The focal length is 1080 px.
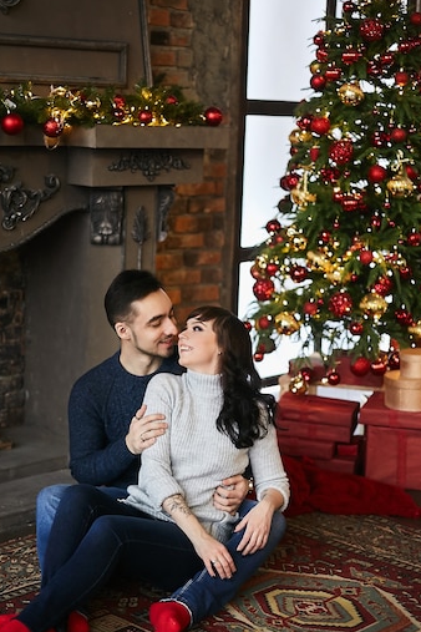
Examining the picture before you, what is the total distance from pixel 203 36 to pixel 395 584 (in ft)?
9.11

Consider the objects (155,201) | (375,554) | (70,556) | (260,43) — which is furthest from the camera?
(260,43)

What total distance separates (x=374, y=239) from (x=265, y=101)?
144 cm

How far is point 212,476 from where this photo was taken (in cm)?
303

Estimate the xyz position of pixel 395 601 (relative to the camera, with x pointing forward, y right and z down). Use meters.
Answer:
(3.21, 0.55, 0.84)

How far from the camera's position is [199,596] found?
2.91 metres

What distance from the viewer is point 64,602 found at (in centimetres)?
270

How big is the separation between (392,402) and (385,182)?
0.94 m

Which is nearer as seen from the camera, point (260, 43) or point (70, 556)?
point (70, 556)

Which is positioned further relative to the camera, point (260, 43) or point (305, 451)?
point (260, 43)

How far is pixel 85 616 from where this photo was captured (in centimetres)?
293

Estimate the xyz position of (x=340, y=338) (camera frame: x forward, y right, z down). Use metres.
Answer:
(4.70, 0.56, 0.10)

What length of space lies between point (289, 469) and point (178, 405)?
4.15 ft

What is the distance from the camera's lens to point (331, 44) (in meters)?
4.81

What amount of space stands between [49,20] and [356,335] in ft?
5.97

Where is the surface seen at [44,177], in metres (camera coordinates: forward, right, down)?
(4.01, -0.62, -0.51)

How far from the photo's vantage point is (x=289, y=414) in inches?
173

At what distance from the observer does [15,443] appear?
4440 mm

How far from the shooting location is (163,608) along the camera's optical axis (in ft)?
9.33

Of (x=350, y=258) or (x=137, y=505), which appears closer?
(x=137, y=505)

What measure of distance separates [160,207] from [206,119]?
40 centimetres

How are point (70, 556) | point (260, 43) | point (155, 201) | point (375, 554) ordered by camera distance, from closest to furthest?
point (70, 556) → point (375, 554) → point (155, 201) → point (260, 43)

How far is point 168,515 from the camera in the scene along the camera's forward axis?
9.68ft
